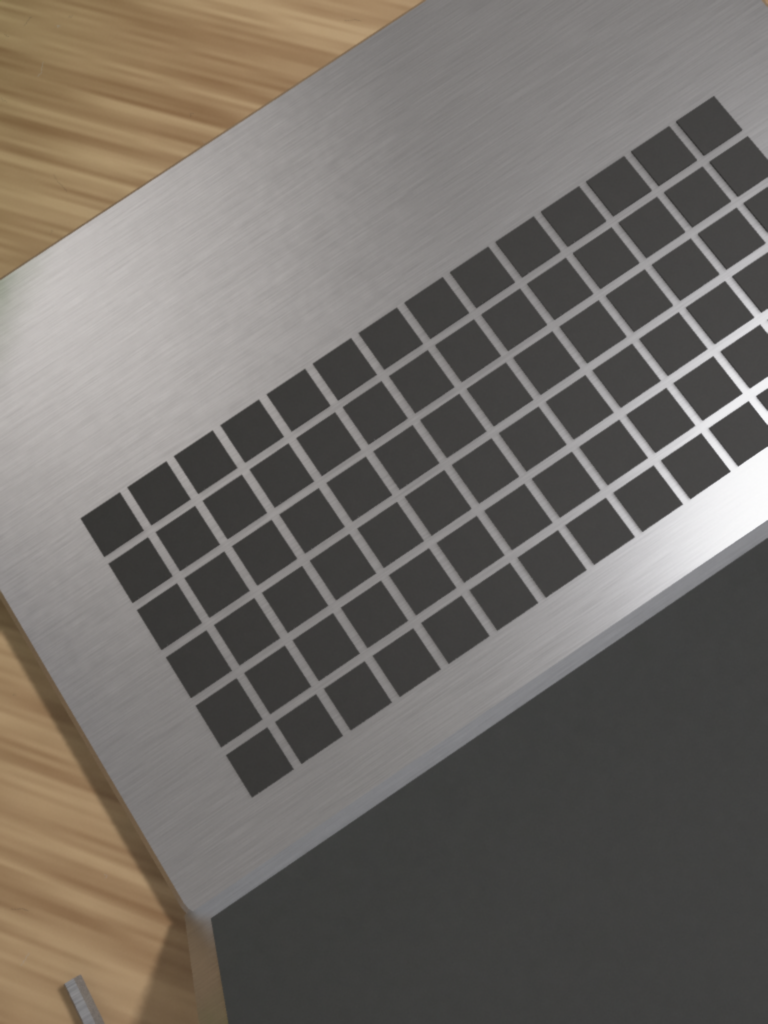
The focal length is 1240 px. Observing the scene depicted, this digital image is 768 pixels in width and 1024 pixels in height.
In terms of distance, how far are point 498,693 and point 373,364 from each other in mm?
119

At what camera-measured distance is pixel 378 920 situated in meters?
0.337

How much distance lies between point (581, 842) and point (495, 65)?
0.274 meters

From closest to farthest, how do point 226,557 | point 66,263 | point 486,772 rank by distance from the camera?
point 486,772 < point 226,557 < point 66,263

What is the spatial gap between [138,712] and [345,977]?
0.121 metres

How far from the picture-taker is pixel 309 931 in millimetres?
350

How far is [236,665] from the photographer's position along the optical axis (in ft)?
1.330

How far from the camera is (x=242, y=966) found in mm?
353

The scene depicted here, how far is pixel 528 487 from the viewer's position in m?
0.408

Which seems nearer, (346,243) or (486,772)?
(486,772)

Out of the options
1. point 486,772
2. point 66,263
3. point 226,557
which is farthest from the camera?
point 66,263

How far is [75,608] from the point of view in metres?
0.415

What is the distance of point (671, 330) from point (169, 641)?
0.197 m

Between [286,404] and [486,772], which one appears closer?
[486,772]

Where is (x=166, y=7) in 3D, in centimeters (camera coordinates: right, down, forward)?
(-8.3, -19.3, 47.4)

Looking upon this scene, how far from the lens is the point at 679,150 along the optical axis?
0.427 meters

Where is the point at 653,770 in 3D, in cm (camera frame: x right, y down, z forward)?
(7.1, 6.8, 32.7)

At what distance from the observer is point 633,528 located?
40.2 centimetres

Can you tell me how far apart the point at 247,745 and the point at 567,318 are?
0.178 meters

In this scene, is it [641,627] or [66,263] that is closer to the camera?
[641,627]

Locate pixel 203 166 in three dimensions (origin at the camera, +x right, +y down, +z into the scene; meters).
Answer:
(-0.065, -0.124, 0.445)

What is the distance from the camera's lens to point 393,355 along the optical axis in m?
0.422

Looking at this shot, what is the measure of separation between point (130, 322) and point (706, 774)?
0.814ft
